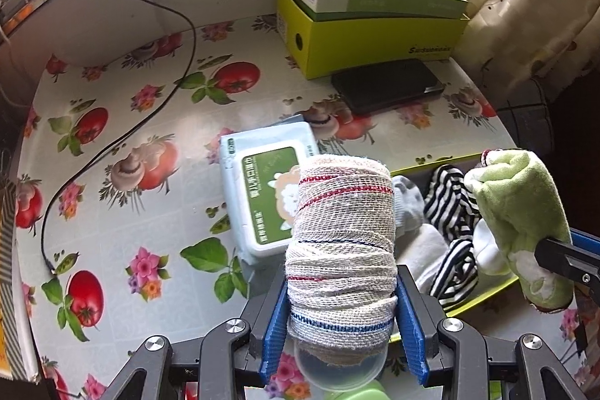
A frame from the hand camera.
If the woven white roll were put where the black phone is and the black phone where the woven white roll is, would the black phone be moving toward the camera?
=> yes
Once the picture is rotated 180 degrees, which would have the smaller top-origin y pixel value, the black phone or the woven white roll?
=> the woven white roll
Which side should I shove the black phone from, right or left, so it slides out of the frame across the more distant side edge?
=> right
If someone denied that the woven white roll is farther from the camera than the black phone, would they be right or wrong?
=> right
